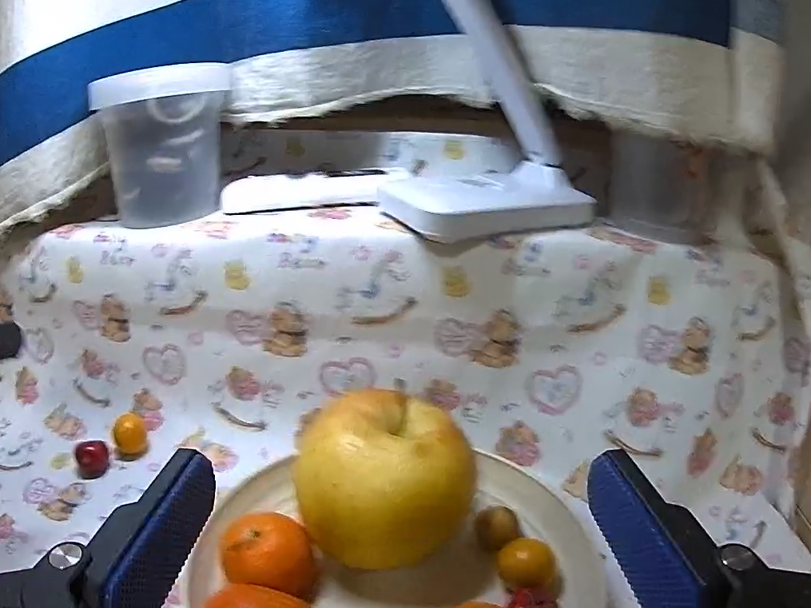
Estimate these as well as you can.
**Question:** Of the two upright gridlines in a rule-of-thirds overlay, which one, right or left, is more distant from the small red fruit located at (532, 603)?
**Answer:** left

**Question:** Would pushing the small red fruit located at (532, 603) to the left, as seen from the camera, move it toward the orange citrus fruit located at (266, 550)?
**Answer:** yes

